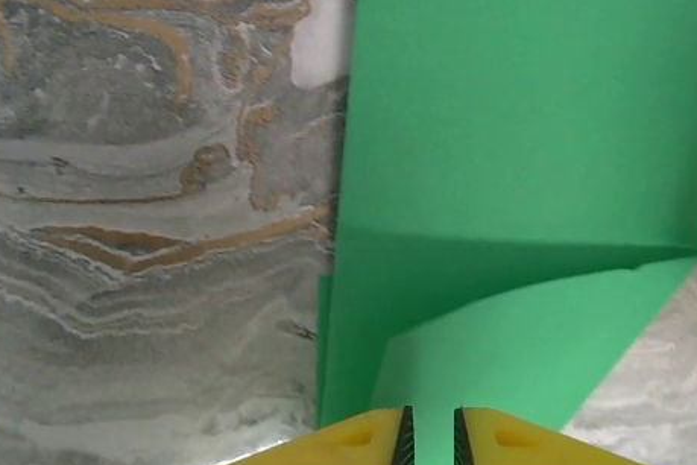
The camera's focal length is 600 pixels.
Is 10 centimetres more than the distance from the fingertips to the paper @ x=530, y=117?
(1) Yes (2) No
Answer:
(1)
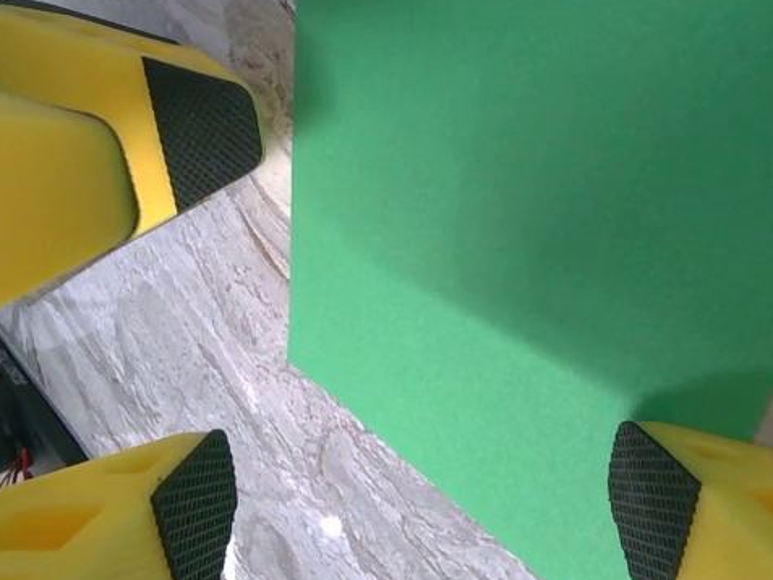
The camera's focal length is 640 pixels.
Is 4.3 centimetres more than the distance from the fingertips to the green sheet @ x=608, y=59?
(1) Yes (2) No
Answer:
(2)
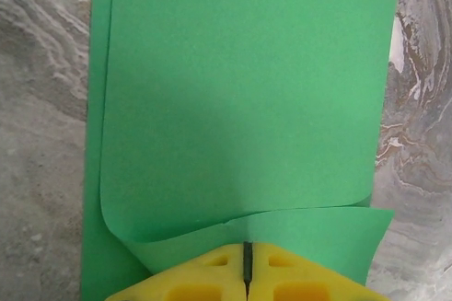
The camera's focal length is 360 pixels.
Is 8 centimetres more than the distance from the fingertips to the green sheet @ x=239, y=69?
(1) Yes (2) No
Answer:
(1)
